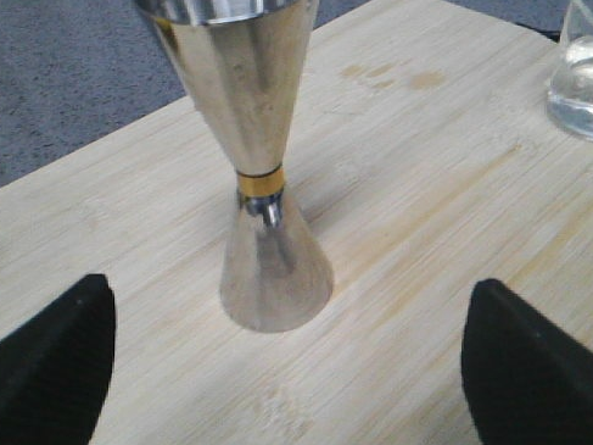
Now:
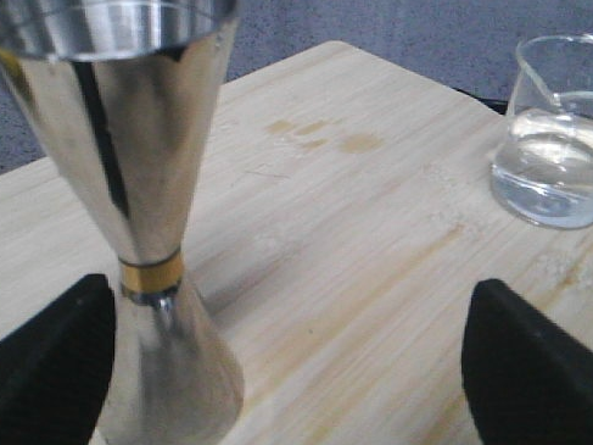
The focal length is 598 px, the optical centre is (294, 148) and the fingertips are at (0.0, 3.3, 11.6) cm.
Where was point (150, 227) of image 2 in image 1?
[261, 146]
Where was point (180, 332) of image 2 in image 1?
[284, 229]
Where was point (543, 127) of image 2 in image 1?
out of view
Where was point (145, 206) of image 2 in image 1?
[258, 129]
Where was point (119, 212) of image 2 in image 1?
[239, 134]
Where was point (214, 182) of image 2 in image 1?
[298, 122]
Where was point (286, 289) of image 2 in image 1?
[364, 204]
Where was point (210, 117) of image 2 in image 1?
[300, 59]
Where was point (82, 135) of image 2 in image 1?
[214, 77]
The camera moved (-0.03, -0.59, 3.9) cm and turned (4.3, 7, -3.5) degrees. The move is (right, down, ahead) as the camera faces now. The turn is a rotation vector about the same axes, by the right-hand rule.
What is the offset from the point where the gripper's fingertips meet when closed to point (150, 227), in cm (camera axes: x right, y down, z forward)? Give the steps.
Match in image 1: (261, 146)
Lens distortion: small
With the camera's turn undone = (261, 146) rotated by (-4.3, -7, 3.5) degrees = (185, 187)
Disparity in y = 187 - 227 = -40 px
Pixels from centre = 187 - 148 = 39 px
Depth = (focal length * move down - pixels from centre * move ahead) / disparity = (598 * (-0.59) - 39 * 3.9) / (-40) = (-352.82 - 152.1) / (-40) = -504.92 / (-40) = 12.6 cm
Right of the camera = (x - centre x) * depth / focal length = (150 - 294) * 12.6 / 598 = -3.0 cm
Down from the camera = (y - centre y) * depth / focal length = (227 - 148) * 12.6 / 598 = 1.7 cm
From the fingertips = (right, down, depth) - fingertips = (-3.0, 1.7, 12.6) - (0.0, 3.3, 11.6) = (-3.0, -1.6, 1.0) cm
Between the fingers? no
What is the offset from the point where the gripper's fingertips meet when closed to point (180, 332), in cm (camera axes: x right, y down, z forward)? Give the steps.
Match in image 1: (284, 229)
Lens distortion: small
With the camera's turn undone = (284, 229) rotated by (-4.3, -7, 3.5) degrees = (203, 273)
Disparity in y = 273 - 332 = -59 px
Pixels from centre = 273 - 148 = 125 px
Depth = (focal length * move down - pixels from centre * move ahead) / disparity = (598 * (-0.59) - 125 * 3.9) / (-59) = (-352.82 - 487.5) / (-59) = -840.32 / (-59) = 14.2 cm
Right of the camera = (x - centre x) * depth / focal length = (180 - 294) * 14.2 / 598 = -2.7 cm
Down from the camera = (y - centre y) * depth / focal length = (332 - 148) * 14.2 / 598 = 4.4 cm
From the fingertips = (right, down, depth) - fingertips = (-2.7, 4.4, 14.2) - (0.0, 3.3, 11.6) = (-2.7, 1.1, 2.6) cm
Between the fingers? no
